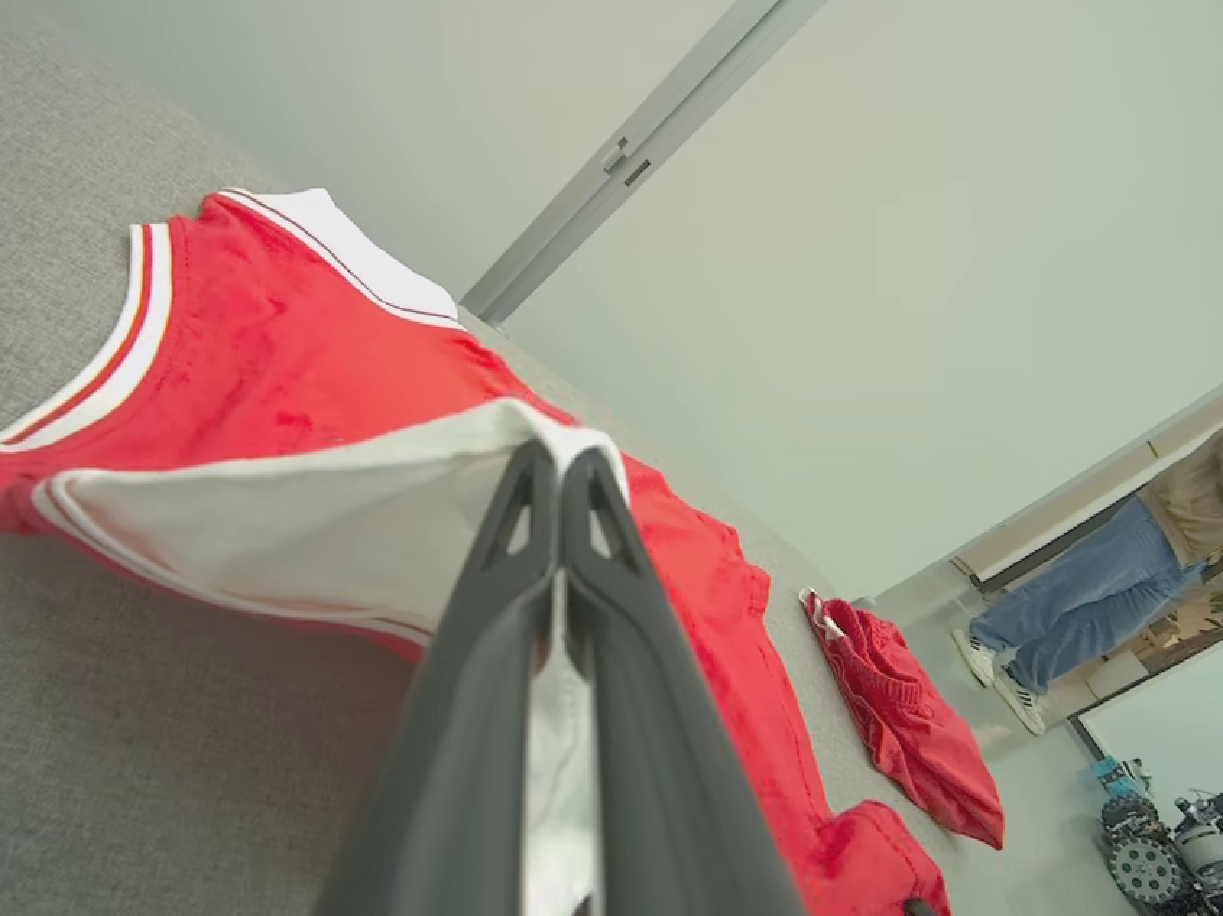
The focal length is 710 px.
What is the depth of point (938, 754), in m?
0.484
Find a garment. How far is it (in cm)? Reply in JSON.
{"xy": [1115, 580], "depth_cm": 241.9}
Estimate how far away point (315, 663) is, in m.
0.216
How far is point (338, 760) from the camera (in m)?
0.203
